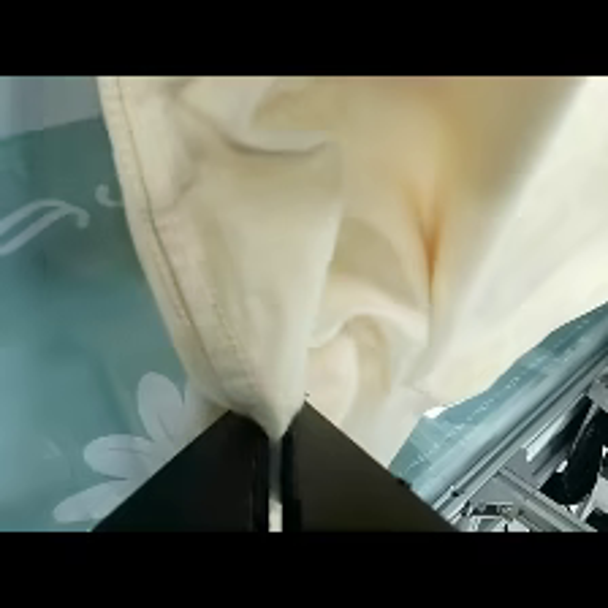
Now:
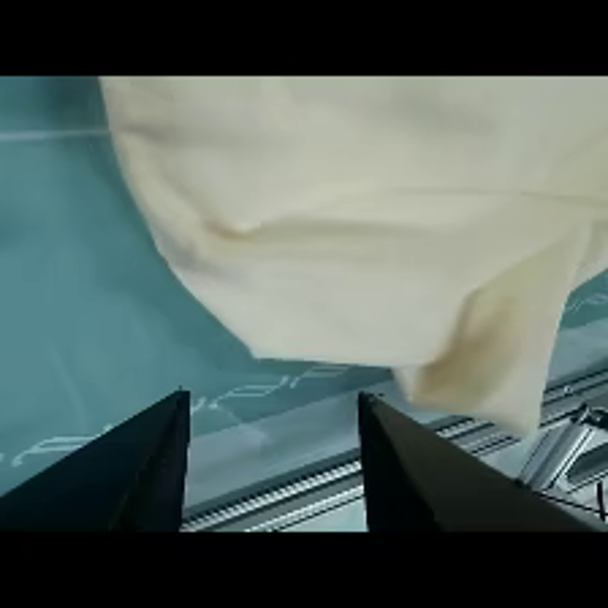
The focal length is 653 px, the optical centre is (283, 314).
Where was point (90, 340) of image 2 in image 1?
out of view
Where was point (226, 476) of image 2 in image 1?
out of view
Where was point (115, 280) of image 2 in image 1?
out of view
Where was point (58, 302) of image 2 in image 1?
out of view
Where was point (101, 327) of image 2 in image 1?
out of view
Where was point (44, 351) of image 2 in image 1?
out of view
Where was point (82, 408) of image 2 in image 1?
out of view
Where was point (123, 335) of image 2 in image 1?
out of view
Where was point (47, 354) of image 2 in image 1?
out of view
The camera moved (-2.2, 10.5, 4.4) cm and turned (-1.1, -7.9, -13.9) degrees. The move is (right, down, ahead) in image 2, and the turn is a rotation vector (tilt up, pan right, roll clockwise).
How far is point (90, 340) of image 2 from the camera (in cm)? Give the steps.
Match in image 1: out of view, so can't triangulate
Depth by eye ≈ 20.3 cm
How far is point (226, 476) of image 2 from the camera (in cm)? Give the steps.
Match in image 1: out of view, so can't triangulate
Depth by eye ≈ 28.8 cm
